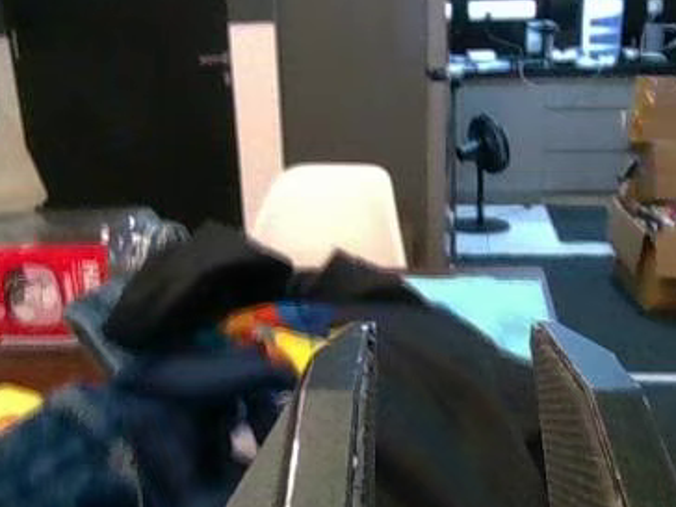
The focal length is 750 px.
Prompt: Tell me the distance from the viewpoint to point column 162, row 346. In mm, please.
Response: 389 mm

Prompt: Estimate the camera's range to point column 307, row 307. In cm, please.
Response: 42.7 cm

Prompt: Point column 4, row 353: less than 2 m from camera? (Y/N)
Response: Y

